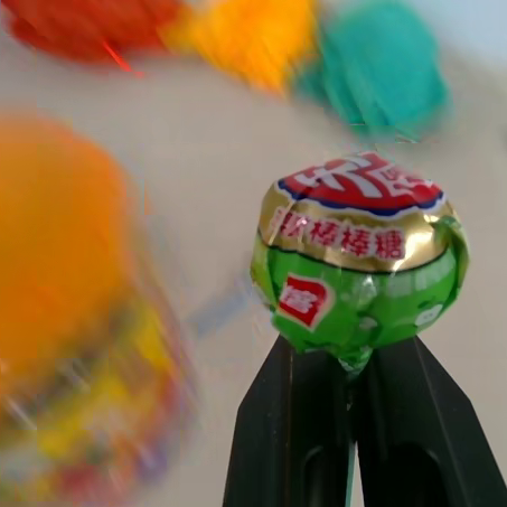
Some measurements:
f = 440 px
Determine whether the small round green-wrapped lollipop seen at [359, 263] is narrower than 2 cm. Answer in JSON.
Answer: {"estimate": false}
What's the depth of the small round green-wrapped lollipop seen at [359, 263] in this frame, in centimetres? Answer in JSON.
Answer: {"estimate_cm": 5.8}
